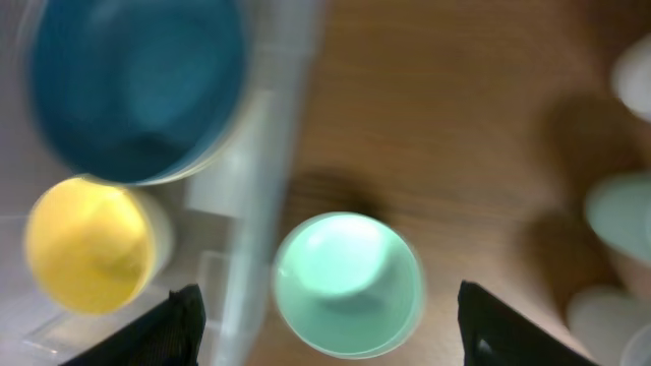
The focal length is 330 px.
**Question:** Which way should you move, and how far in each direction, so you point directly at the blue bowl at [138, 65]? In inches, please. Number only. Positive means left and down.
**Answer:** +7.0, -1.7

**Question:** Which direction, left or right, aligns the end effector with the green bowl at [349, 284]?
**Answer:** right

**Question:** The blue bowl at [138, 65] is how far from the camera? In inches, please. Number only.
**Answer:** 12.3

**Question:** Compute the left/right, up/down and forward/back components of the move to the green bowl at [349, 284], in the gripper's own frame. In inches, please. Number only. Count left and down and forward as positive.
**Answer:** -1.0, +5.8, +6.8

